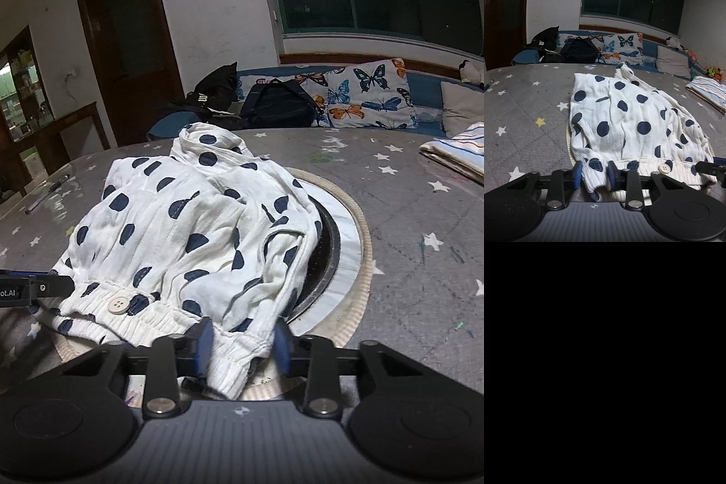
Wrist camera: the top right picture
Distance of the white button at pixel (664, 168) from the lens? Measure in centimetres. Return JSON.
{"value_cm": 16.6}
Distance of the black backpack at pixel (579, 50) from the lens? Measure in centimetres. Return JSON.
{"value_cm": 137.6}
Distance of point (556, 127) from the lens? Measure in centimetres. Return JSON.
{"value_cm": 22.0}
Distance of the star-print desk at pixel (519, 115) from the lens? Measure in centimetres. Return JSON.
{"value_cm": 23.0}
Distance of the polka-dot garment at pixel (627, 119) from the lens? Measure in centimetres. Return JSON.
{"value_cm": 20.0}
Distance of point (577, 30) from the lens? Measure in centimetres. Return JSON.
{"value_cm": 166.2}
